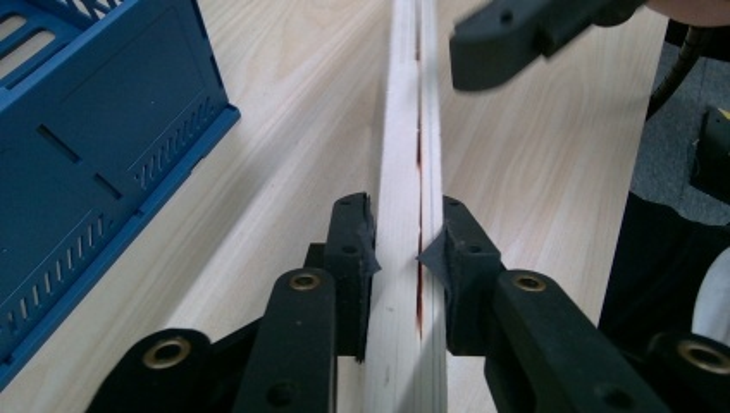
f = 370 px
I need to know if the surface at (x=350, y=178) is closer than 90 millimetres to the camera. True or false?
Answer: false
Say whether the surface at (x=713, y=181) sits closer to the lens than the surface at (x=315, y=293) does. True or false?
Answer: false
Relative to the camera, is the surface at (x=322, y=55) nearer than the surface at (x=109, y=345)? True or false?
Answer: false
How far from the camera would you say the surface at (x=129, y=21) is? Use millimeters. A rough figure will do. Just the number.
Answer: 141
